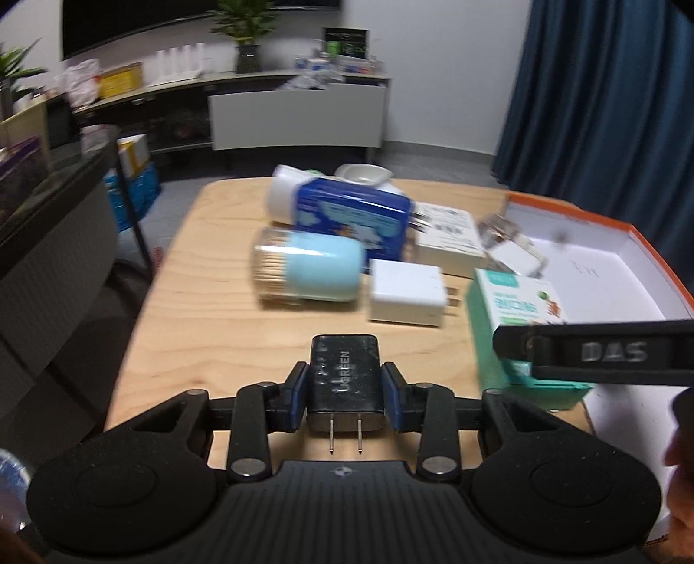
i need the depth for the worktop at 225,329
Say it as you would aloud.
twenty centimetres
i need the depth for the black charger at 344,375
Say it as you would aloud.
fourteen centimetres
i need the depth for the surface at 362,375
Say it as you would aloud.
fourteen centimetres
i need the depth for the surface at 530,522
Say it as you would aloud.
four centimetres
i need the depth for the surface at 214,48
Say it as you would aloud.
ninety-eight centimetres
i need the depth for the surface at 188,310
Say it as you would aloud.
twenty-one centimetres
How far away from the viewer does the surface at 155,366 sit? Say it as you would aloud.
seventeen centimetres
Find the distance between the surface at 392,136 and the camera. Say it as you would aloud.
one hundred forty-five centimetres
